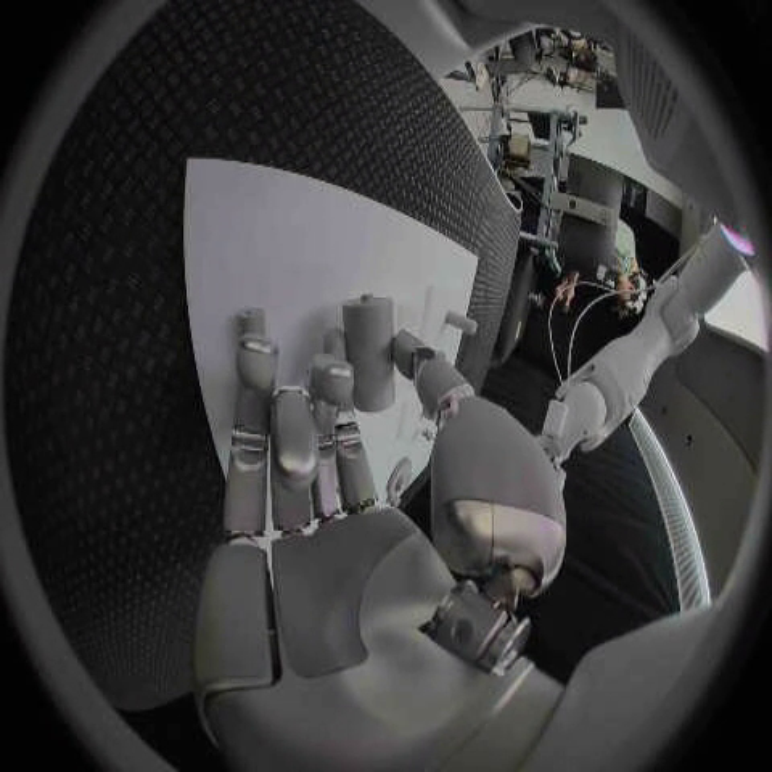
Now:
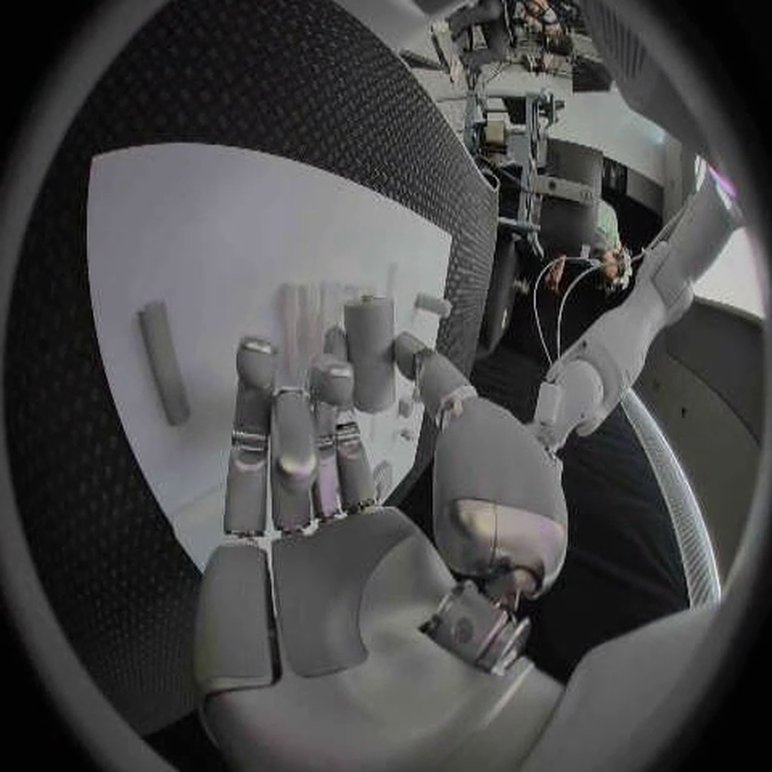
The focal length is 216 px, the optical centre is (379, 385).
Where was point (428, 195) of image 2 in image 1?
[460, 221]
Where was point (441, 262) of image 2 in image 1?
[467, 282]
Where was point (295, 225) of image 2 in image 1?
[356, 250]
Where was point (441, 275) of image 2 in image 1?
[466, 294]
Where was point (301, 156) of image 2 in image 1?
[363, 188]
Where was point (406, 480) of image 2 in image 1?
[419, 480]
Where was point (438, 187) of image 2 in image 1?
[468, 212]
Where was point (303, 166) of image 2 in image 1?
[365, 197]
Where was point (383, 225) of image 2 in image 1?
[423, 251]
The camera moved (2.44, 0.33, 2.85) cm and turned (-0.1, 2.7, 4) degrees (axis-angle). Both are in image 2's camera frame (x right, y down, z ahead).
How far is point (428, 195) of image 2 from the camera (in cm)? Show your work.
In image 1: (460, 221)
Lens distortion: too large to triangulate
Depth by eye ≈ 22.4 cm
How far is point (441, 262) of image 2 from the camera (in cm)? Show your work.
In image 1: (467, 282)
Lens distortion: too large to triangulate
Depth by eye ≈ 29.1 cm
